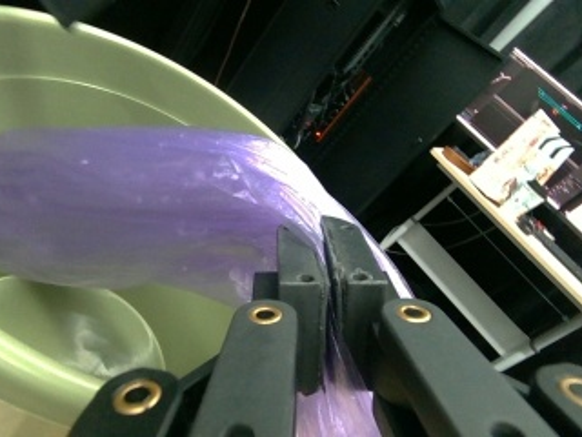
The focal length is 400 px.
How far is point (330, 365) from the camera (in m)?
0.08
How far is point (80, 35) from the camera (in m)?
0.20
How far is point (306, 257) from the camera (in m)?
0.09
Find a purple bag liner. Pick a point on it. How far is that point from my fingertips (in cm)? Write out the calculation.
Where the fingertips would meet: at (312, 242), depth ≈ 11.2 cm
Purple bag liner: at (111, 208), depth ≈ 12.2 cm
Ahead = object depth - fingertip depth = 12.2 - 11.2 = 1.0 cm
Right of the fingertips ≈ -6.1 cm
Down from the fingertips ≈ -1.0 cm
Straight-line distance = sqrt(ahead^2 + right^2 + down^2) = sqrt(1.0^2 + (-6.1)^2 + (-1.0)^2) = 6.3 cm
